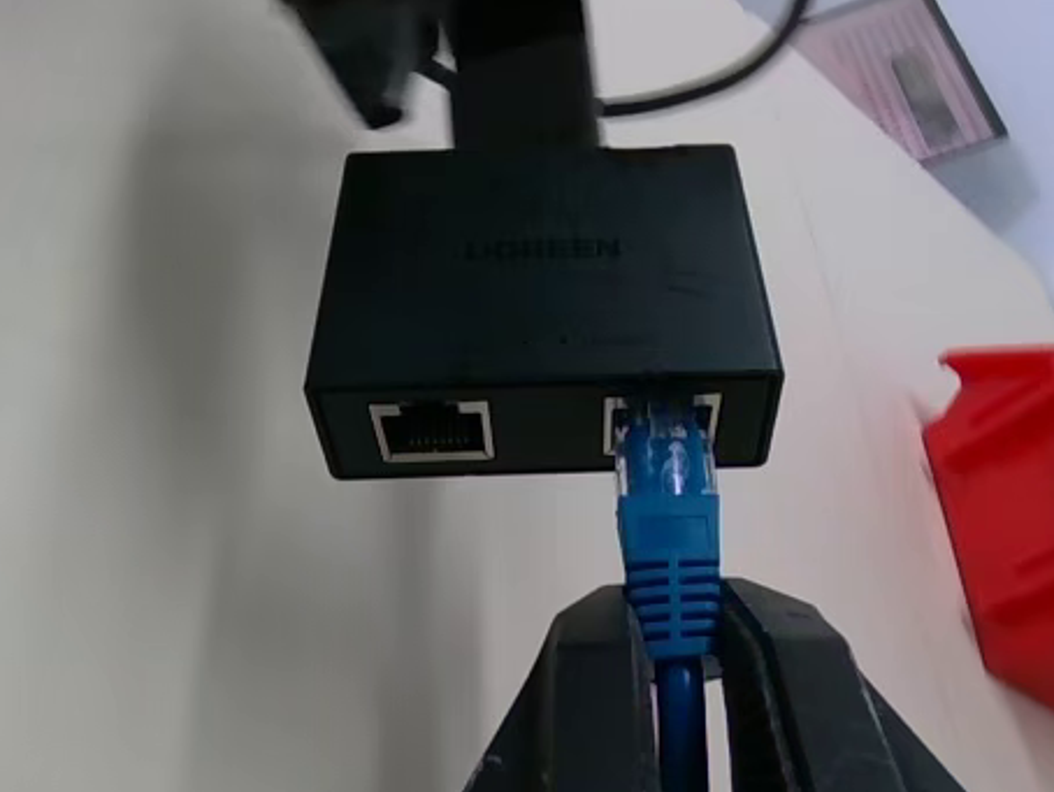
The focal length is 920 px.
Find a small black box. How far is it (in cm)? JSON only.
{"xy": [514, 296], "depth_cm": 11.8}
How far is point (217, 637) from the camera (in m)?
0.17
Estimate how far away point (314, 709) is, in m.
0.17
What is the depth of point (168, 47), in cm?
23.2
